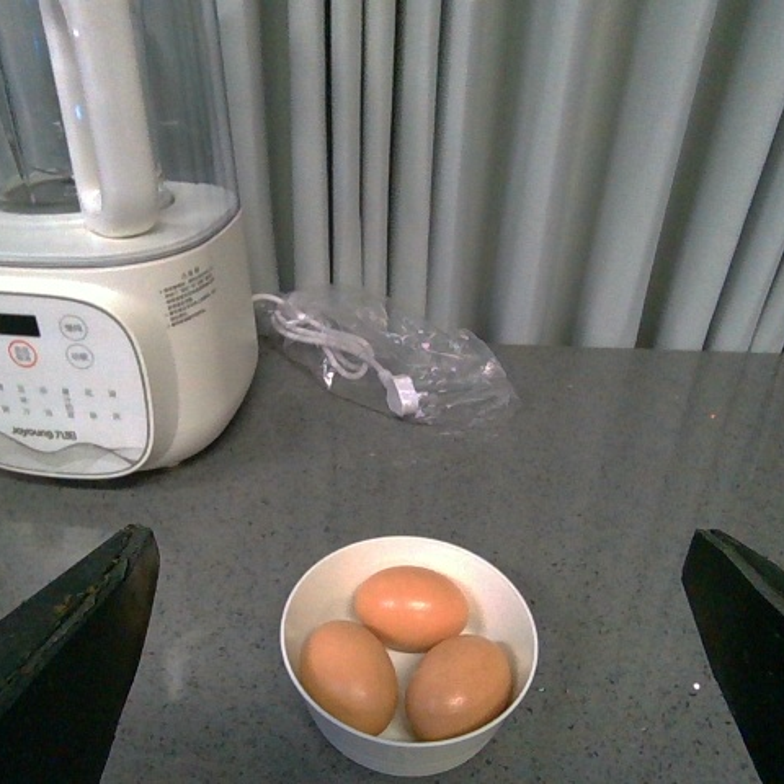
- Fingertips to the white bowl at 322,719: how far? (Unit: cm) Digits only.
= 21
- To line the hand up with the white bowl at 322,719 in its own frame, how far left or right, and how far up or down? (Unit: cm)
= 2 to the left and 18 down
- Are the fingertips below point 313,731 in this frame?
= no
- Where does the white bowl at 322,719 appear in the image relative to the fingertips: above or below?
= below
